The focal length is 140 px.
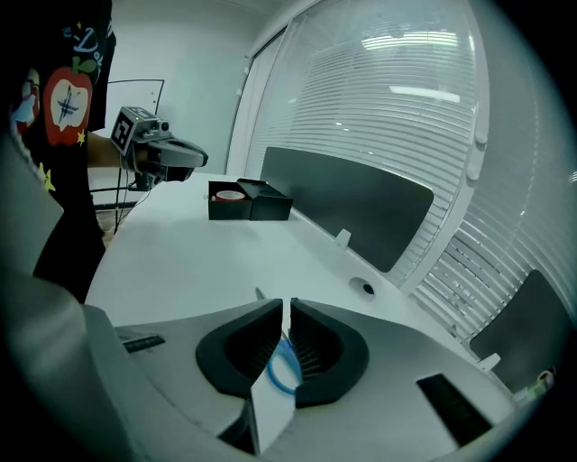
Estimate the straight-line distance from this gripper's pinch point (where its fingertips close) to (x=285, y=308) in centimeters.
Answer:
10.9

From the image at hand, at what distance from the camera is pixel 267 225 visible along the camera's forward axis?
0.408 meters

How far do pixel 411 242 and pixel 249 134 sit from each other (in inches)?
82.71

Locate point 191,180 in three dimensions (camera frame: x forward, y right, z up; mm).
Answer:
(620, -517, 261)

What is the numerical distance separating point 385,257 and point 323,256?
0.545ft

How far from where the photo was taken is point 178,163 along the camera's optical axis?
0.568ft

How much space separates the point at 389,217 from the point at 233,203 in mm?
410

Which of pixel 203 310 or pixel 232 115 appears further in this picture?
pixel 232 115

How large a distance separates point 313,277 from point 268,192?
1.108 ft

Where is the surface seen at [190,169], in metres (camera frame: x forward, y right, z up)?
(0.227, -0.196, 0.122)

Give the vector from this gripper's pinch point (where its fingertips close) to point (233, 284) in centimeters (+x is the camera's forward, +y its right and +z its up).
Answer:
(9.6, -8.1, -3.6)

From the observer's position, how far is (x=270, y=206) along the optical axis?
41.7 cm

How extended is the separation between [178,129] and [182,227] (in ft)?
5.910

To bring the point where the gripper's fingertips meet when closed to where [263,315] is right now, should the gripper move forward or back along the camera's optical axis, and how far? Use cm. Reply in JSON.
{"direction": "back", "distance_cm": 2.6}

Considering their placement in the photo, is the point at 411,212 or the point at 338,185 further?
the point at 338,185

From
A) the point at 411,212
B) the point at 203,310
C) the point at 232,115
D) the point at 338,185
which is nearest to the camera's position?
the point at 203,310

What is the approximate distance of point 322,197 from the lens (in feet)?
1.489

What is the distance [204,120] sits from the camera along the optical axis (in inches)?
49.08

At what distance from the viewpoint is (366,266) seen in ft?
1.133

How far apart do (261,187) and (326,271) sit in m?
0.399

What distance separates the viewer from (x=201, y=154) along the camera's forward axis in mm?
190

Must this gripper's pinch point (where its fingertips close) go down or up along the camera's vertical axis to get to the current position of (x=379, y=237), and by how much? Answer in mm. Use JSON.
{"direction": "up", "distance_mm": 32}

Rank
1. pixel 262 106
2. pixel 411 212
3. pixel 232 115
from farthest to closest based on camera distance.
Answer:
1. pixel 232 115
2. pixel 262 106
3. pixel 411 212

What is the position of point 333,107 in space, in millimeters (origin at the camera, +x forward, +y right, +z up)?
(413, 176, 476)

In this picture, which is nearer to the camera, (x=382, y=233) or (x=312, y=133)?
(x=382, y=233)

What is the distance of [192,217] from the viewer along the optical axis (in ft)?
1.075

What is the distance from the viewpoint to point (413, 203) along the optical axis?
0.245 meters
